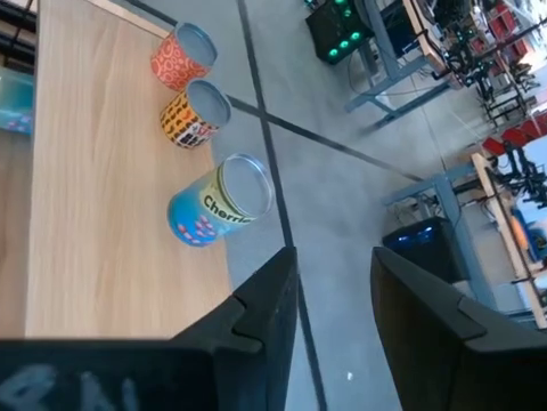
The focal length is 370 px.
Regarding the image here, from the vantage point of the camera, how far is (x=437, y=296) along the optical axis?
72 mm

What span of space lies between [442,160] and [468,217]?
1977 millimetres

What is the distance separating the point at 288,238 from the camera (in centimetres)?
212.7

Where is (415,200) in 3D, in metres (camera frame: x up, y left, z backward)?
(0.048, -1.313, -3.311)

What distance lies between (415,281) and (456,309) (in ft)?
0.046

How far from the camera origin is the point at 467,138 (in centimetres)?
486.4

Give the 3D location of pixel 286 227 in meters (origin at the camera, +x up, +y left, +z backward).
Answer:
(-0.130, -0.080, -2.155)

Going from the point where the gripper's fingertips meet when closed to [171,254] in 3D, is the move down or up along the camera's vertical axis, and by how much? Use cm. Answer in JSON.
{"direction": "down", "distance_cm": 3.2}

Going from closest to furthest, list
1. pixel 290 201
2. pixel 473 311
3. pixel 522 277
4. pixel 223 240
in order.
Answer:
1. pixel 473 311
2. pixel 223 240
3. pixel 290 201
4. pixel 522 277

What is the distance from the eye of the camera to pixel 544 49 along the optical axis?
416.2 centimetres

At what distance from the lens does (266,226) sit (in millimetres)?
2024

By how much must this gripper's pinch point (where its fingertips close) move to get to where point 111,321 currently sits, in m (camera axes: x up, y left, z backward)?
(-0.081, 0.155, -0.211)

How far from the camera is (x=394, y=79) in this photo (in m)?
3.116

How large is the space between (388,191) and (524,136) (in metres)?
2.416

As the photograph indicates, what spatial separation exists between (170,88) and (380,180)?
3109mm

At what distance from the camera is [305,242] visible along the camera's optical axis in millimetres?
2225

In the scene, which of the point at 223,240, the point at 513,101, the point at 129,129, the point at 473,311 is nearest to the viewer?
the point at 473,311

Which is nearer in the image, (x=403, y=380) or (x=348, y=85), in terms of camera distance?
(x=403, y=380)

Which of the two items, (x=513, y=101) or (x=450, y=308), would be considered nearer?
(x=450, y=308)

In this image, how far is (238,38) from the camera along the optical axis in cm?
257.1

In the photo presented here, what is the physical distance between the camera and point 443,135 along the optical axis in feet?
15.831

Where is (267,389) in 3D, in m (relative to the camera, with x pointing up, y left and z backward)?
(-0.034, 0.001, -0.068)

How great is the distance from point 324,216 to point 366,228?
551 millimetres

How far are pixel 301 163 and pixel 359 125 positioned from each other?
50.06 inches

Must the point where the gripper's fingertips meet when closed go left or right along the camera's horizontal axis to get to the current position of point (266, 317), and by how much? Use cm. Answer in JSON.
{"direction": "left", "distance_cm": 1.8}

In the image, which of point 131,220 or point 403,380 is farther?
point 131,220

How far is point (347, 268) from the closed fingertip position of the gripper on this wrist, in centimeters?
242.6
